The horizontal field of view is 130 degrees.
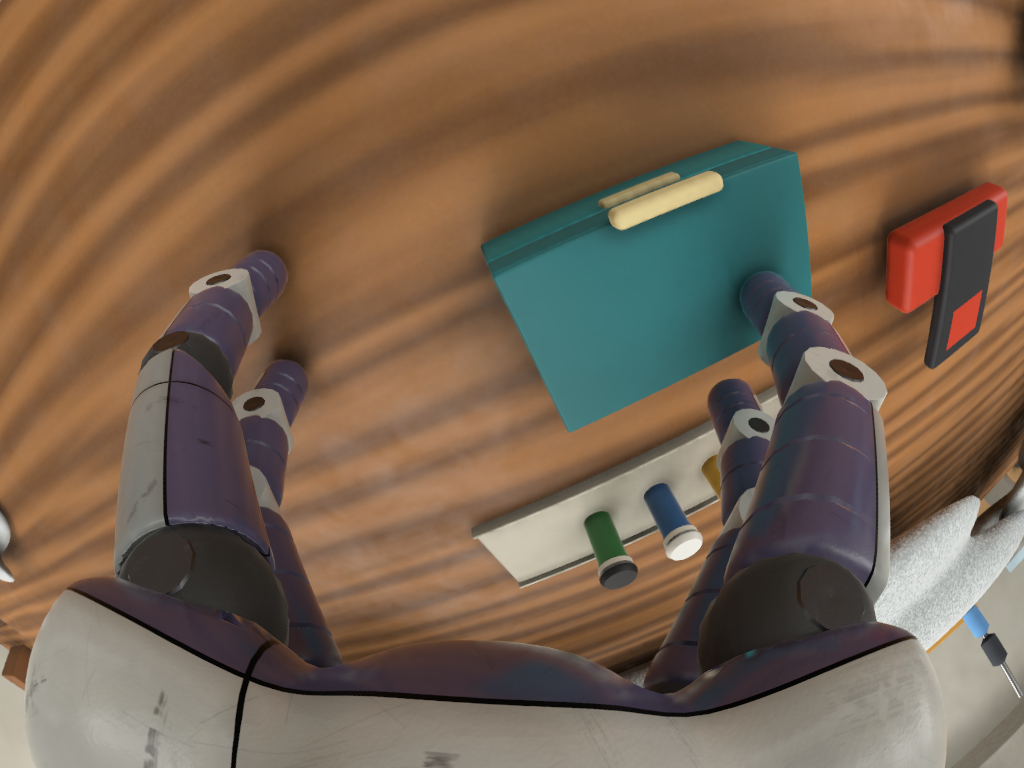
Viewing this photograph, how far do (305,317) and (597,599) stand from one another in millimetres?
377

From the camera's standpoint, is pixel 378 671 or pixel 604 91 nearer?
pixel 378 671

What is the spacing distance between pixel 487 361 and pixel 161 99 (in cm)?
22.0

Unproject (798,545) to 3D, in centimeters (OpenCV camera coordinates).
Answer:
(4.5, 2.6, 5.8)

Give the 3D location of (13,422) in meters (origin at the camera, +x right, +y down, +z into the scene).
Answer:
(-0.389, 0.030, 0.193)

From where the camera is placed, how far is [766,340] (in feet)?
0.508

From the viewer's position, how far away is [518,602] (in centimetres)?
39.0

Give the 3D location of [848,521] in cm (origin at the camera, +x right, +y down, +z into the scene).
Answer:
(5.6, 2.3, 5.8)

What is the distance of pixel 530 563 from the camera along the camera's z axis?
0.346 metres

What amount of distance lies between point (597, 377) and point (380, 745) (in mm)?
184

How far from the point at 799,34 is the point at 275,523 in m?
0.338

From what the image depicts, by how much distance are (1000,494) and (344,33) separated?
3.433 metres

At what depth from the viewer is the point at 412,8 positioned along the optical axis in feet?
0.459

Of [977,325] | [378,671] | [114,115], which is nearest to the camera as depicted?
[378,671]

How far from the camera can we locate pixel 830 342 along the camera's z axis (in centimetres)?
11.6

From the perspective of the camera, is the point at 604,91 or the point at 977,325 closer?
the point at 604,91

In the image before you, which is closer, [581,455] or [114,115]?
[114,115]

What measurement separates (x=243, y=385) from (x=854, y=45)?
0.419 m

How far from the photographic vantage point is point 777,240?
177 mm

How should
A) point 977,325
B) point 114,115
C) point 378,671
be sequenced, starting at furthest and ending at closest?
1. point 977,325
2. point 114,115
3. point 378,671

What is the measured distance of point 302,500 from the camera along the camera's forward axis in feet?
0.906

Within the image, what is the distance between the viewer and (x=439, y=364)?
238 mm

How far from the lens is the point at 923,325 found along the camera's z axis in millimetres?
296
